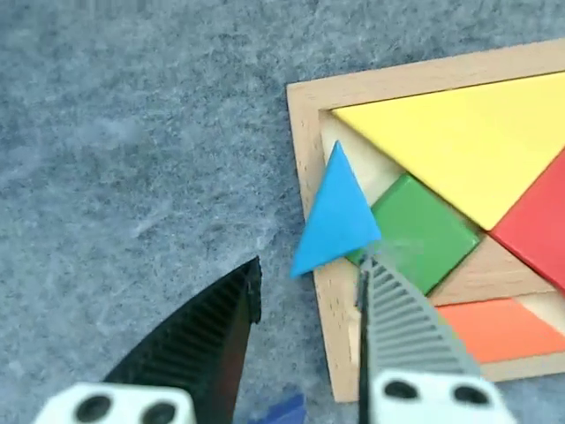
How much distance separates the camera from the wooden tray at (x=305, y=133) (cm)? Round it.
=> 13
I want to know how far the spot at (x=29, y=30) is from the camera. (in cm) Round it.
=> 13
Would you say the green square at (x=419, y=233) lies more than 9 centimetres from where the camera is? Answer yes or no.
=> Yes
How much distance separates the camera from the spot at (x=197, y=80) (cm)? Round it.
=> 14
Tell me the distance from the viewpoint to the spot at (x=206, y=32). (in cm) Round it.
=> 13
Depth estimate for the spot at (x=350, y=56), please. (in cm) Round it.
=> 13
